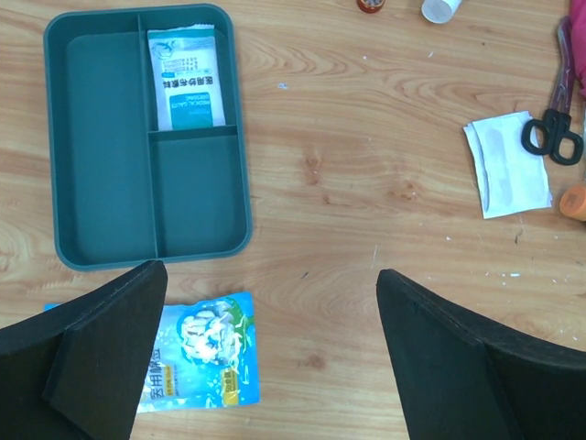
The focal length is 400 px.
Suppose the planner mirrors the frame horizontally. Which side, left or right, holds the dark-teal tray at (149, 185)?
Right.

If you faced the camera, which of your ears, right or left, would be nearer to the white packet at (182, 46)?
Right.

